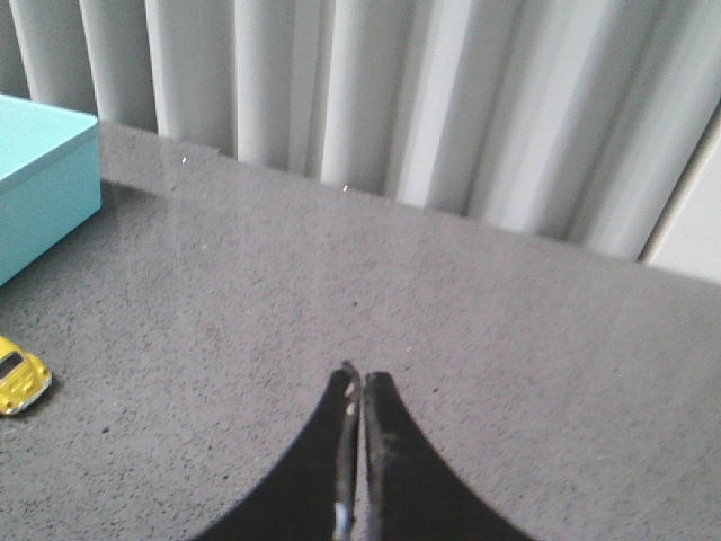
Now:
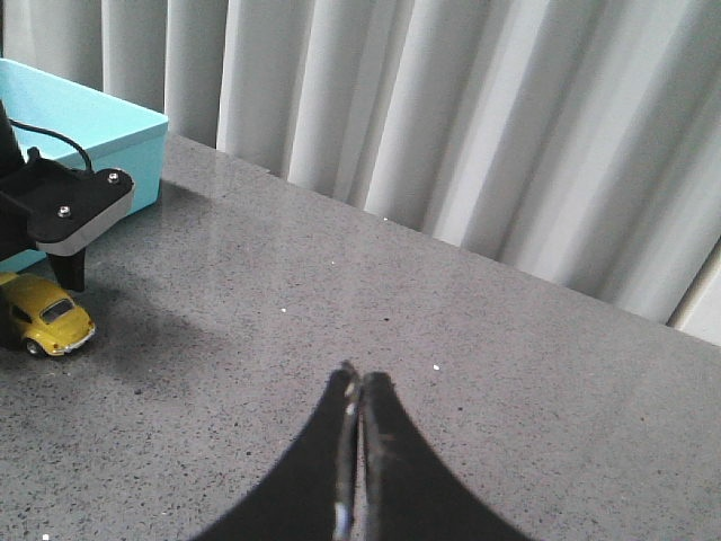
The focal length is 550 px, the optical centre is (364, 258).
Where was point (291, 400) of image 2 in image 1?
[264, 411]
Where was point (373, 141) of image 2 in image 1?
[321, 108]
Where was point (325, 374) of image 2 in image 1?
[296, 376]
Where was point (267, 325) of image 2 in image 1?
[232, 331]
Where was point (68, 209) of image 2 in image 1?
moved
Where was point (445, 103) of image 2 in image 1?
[389, 59]
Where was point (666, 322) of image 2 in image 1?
[637, 257]
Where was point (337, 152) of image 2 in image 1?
[285, 123]
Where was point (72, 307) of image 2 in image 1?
[22, 359]
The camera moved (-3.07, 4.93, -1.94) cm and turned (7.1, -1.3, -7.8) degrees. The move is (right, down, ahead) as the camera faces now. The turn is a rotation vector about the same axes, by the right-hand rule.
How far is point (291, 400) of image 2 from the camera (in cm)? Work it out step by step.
Match in image 1: (264, 411)
Lens distortion: small
With the camera's turn undone = (264, 411) rotated by (-7.1, 1.3, 7.8) degrees = (248, 471)
Parallax in y = 471 - 400 = 71 px
Pixels from centre = 471 - 258 = 213 px
Depth = (focal length * move down - pixels from centre * move ahead) / parallax = (550 * 4.93 - 213 * (-1.94)) / 71 = (2711.5 - (-413.22)) / 71 = 3124.72 / 71 = 44.0 cm
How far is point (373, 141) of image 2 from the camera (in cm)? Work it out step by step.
Match in image 1: (321, 108)
Lens distortion: small
With the camera's turn undone = (321, 108) rotated by (-7.1, 1.3, 7.8) degrees = (350, 176)
Parallax in y = 176 - 141 = 35 px
Pixels from centre = 176 - 258 = -82 px
Depth = (focal length * move down - pixels from centre * move ahead) / parallax = (550 * 4.93 - (-82) * (-1.94)) / 35 = (2711.5 - 159.08) / 35 = 2552.42 / 35 = 72.9 cm
